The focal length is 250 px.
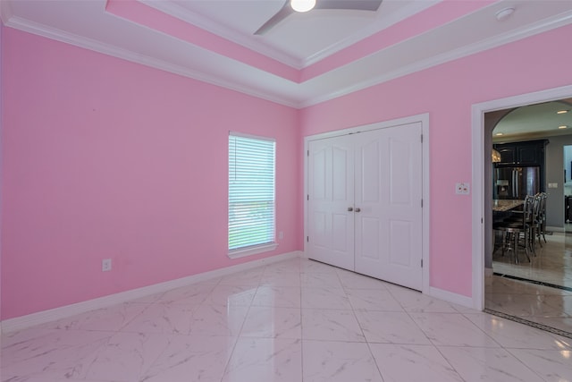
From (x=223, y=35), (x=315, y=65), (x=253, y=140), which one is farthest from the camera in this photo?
(x=253, y=140)

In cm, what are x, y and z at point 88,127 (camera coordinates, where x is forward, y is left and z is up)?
(259, 203, 65)

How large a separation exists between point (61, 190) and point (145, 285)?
1340mm

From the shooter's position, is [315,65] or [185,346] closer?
[185,346]

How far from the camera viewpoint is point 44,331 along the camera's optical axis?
2.21m

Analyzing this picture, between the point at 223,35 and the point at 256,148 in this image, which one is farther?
the point at 256,148

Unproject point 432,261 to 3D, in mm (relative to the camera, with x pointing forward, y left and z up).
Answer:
(2957, -1718, -830)

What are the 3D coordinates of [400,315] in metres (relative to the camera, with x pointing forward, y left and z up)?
(2.50, -1.14, -1.24)

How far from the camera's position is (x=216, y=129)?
3545 millimetres

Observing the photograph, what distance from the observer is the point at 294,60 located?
11.3ft

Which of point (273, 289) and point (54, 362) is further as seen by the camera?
point (273, 289)

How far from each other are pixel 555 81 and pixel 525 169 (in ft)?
21.5

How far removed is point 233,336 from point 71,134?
98.2 inches

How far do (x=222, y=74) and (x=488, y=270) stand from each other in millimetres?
4657

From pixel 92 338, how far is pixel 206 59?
297cm

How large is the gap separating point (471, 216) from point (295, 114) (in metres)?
3.08

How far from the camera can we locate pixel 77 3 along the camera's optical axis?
2.04m

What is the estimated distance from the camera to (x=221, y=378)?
1668mm

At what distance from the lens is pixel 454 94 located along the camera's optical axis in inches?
109

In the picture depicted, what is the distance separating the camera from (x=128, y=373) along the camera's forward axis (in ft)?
5.62

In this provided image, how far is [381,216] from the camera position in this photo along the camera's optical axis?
135 inches

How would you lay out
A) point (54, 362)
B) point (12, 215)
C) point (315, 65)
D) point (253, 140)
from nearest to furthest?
point (54, 362)
point (12, 215)
point (315, 65)
point (253, 140)

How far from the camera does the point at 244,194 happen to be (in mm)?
3887
